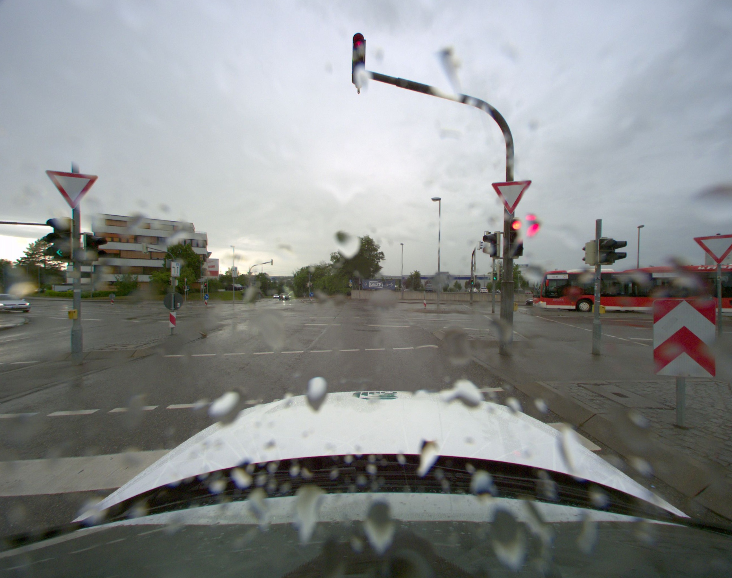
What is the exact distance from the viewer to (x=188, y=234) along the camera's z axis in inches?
2386

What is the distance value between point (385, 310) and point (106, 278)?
6339 cm

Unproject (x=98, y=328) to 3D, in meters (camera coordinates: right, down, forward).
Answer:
(-12.40, 1.84, 12.45)

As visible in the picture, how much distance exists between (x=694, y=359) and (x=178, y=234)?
74.0 metres

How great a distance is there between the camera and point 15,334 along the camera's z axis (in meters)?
11.0

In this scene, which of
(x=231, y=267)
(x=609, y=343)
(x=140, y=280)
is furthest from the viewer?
(x=140, y=280)

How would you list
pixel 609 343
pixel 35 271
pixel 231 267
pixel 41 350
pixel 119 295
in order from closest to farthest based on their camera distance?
pixel 609 343, pixel 41 350, pixel 231 267, pixel 119 295, pixel 35 271

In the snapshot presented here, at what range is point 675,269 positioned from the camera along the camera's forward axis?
17559 millimetres

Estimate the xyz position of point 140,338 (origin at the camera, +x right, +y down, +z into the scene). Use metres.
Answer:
(-7.01, 1.54, 8.32)

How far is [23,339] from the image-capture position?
31.3ft

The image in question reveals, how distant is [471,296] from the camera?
31.1m

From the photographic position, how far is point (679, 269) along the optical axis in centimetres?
1749

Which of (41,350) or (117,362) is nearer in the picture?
(117,362)

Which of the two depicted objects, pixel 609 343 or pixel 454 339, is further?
pixel 454 339

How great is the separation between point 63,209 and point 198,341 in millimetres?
4828

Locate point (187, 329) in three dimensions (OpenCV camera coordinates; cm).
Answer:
(-605, 138, 904)

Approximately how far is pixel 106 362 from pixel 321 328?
20.7 feet

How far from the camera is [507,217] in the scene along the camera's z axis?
20.7 feet

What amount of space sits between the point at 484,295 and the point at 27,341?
35.0 meters

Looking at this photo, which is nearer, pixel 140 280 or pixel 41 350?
pixel 41 350

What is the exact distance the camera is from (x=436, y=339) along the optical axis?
799cm

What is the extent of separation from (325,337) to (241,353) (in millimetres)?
2717

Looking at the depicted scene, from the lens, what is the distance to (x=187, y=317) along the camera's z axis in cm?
906
